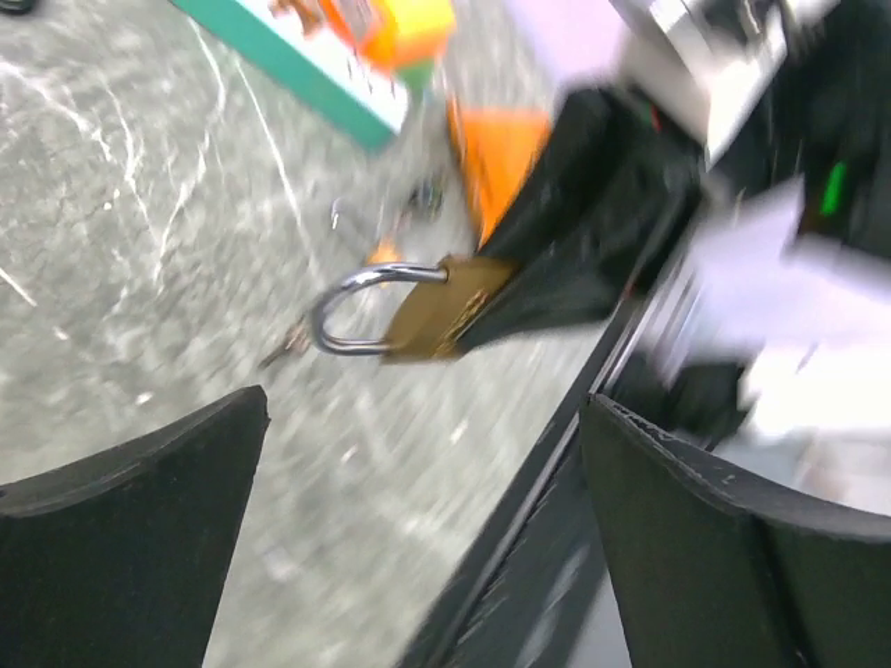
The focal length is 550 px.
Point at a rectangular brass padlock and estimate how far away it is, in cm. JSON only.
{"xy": [437, 312], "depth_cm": 24.4}
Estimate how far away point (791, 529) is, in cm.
6.2
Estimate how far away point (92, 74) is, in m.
0.345
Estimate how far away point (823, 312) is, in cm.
71.9
